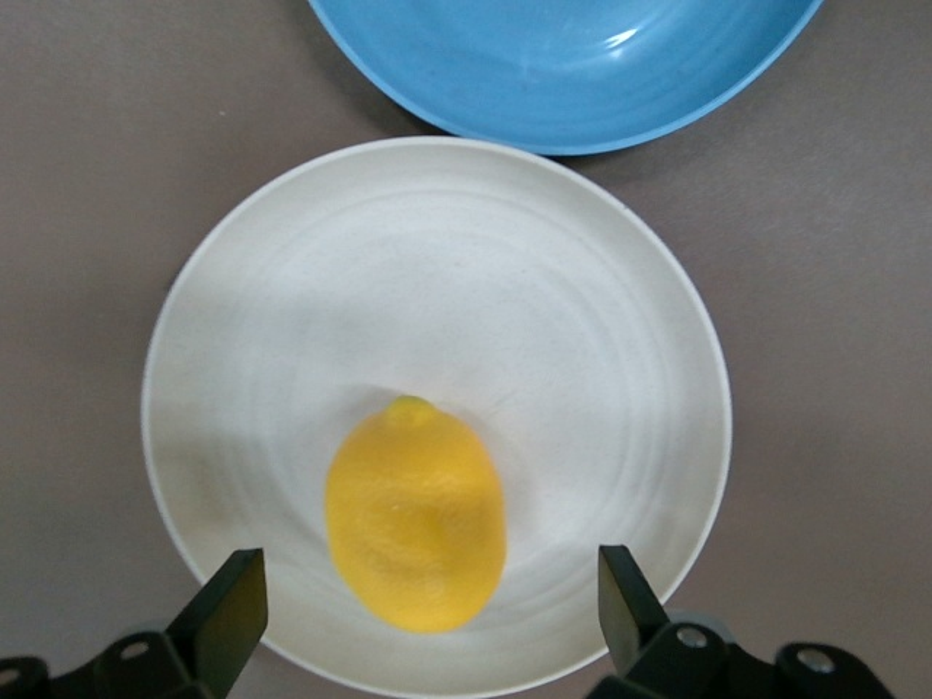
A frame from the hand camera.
(1) Which horizontal and vertical shift centers the end effector on the plate located at <457, 273>?
Solution: 0.7 centimetres to the right and 8.3 centimetres up.
(2) Straight-line distance, gripper fingertips to the lemon located at <412, 495>?
Solution: Approximately 3.0 centimetres.
